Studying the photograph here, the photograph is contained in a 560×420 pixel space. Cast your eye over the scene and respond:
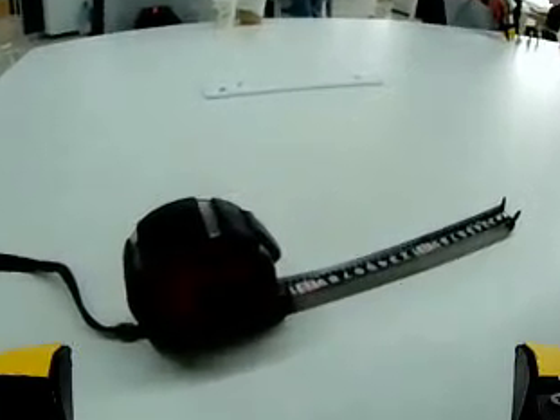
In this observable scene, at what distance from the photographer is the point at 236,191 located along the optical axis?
351mm

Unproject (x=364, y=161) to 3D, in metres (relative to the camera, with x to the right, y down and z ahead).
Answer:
(0.091, -0.052, 0.401)

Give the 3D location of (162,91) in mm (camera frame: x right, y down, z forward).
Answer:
(-185, -182, 555)

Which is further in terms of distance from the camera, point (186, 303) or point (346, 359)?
point (346, 359)

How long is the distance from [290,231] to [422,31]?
42.26 inches

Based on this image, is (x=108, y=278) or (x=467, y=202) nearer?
(x=108, y=278)

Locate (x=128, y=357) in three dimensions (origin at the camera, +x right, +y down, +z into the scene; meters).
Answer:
(-0.094, 0.092, 0.211)

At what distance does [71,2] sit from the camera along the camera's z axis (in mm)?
3847

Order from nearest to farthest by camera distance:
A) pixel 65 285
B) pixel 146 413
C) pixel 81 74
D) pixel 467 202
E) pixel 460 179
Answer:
1. pixel 146 413
2. pixel 65 285
3. pixel 467 202
4. pixel 460 179
5. pixel 81 74

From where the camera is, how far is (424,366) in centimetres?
21.1

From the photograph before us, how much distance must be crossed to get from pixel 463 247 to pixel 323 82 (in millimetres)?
407

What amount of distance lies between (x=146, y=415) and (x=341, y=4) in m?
3.623

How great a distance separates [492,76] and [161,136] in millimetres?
709

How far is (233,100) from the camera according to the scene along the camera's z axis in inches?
20.78

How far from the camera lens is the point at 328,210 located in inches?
13.12

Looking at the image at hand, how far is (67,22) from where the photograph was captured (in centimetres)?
396.6

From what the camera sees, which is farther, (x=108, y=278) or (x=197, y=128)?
(x=197, y=128)

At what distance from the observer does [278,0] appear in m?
2.773

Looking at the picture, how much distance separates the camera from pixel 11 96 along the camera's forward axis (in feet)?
1.846

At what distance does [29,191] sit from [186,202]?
259 millimetres

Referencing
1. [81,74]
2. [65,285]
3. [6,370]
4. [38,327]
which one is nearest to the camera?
[6,370]

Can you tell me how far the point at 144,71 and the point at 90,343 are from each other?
1.836 ft

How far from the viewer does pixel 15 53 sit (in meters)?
3.539
